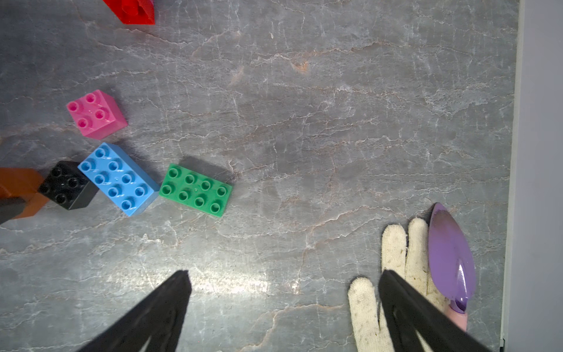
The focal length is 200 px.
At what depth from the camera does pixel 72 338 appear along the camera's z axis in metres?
0.193

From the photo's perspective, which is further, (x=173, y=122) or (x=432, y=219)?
(x=432, y=219)

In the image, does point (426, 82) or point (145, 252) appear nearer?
point (145, 252)

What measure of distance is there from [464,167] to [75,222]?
459 millimetres

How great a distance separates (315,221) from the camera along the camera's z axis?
23.2 cm

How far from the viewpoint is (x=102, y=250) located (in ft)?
0.656

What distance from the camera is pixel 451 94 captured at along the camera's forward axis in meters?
0.265

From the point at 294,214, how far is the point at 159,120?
176 millimetres

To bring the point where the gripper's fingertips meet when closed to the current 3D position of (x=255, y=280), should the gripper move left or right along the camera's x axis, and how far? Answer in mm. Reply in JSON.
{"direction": "left", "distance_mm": 31}

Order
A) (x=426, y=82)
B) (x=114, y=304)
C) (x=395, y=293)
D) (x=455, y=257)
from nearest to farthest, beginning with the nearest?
(x=395, y=293)
(x=114, y=304)
(x=455, y=257)
(x=426, y=82)

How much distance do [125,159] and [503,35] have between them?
1.667 ft

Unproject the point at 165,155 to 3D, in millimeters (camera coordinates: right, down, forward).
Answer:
(-127, -16, 212)

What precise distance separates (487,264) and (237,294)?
1.066ft

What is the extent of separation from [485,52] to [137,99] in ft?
1.481

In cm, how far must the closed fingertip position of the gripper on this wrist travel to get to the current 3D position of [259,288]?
14.6

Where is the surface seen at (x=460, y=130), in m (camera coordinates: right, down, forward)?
(0.238, -0.050, 0.264)

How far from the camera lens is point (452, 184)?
0.259 metres

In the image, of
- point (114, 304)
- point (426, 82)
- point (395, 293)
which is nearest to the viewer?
point (395, 293)

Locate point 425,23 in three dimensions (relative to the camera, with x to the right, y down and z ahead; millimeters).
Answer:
(190, -184, 263)

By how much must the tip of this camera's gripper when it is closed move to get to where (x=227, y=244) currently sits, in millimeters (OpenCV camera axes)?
(-62, 24, 122)

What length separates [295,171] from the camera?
23.1cm

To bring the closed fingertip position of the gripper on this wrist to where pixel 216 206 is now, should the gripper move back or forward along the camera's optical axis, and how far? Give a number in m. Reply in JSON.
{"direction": "forward", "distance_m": 0.103}

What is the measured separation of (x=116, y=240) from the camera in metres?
0.202

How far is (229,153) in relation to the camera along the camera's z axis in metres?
0.221

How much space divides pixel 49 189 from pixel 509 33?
583 millimetres

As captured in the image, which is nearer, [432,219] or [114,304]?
[114,304]

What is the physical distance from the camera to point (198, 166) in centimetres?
21.6
